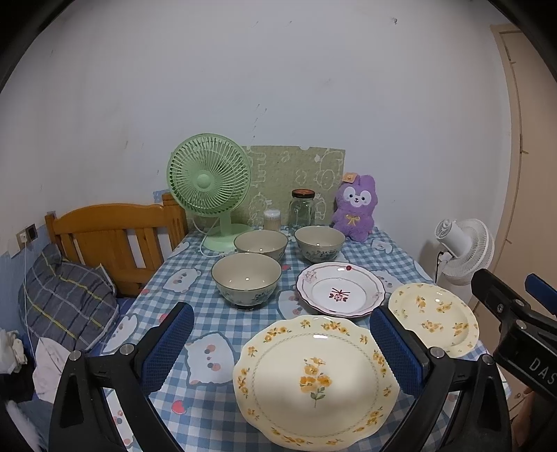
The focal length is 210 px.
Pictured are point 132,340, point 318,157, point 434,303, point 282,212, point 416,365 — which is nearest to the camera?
point 416,365

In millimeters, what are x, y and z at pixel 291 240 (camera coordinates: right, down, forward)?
(32, -10, 663)

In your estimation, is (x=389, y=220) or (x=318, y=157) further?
(x=389, y=220)

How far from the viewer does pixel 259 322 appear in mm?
357

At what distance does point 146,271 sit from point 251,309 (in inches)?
26.62

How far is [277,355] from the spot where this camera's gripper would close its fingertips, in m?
0.197

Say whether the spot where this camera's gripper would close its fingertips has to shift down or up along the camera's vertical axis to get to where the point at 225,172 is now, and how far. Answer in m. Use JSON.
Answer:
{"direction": "up", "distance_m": 0.197}

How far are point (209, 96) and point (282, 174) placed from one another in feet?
1.216

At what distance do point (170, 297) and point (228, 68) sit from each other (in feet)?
2.288

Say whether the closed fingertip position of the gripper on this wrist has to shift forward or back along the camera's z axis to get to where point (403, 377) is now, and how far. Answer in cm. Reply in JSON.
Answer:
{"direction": "back", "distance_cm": 6.4}

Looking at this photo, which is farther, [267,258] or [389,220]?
[389,220]

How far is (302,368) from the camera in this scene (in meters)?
0.266

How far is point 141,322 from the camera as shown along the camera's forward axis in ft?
1.068

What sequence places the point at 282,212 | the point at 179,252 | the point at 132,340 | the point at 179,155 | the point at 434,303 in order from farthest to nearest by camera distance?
the point at 282,212 > the point at 179,252 > the point at 179,155 > the point at 434,303 > the point at 132,340

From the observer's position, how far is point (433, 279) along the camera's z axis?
716 mm

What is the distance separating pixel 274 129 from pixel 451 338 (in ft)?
2.377

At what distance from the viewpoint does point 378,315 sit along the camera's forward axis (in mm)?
98

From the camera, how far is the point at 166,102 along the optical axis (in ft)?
1.769

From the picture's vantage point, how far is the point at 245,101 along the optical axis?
0.569 meters

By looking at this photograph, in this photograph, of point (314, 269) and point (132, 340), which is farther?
point (314, 269)

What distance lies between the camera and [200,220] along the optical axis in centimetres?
74.5

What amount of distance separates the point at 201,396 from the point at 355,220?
60.5cm

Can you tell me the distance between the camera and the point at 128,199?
26.65 inches

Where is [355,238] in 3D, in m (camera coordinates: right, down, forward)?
(0.236, -0.016, 0.655)

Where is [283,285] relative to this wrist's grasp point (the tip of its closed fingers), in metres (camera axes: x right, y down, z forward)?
(0.006, 0.057, 0.326)

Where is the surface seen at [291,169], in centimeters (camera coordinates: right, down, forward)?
(3.5, -24.5, 68.1)

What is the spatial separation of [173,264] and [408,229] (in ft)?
2.876
